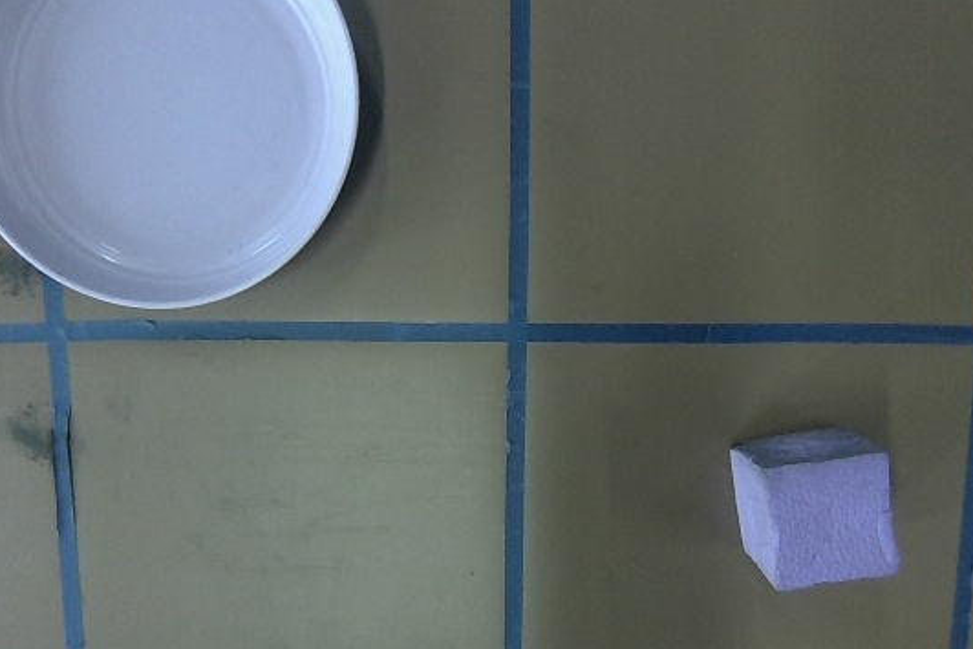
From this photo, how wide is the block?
0.074 m

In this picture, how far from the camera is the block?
0.379 m

